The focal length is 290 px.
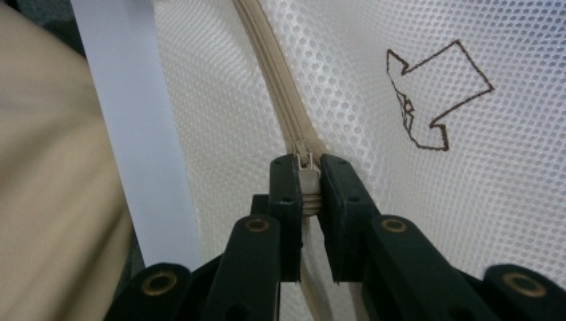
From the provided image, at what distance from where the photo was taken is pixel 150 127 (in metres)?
0.197

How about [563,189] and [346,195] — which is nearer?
[346,195]

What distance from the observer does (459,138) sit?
162 millimetres

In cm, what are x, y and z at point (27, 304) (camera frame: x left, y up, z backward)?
(14.8, -8.4, -16.8)

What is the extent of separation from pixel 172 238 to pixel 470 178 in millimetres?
178

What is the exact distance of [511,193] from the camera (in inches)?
6.13

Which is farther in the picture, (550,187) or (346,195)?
(550,187)

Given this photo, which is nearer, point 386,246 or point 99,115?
point 386,246

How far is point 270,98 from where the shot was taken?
109 mm

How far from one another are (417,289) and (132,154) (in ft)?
0.635

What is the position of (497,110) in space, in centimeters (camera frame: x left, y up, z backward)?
(-12.0, 2.8, -16.1)

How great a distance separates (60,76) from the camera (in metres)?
0.223

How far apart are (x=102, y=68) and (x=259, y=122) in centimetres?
15.4

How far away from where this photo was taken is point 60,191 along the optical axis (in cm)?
19.4

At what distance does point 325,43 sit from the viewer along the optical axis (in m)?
0.104

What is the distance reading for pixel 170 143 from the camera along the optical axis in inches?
7.64

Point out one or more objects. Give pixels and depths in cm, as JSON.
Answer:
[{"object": "brown outline drawing", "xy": [434, 94], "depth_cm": 16.7}]

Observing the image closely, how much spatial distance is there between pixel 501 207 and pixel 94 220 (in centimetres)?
24.9
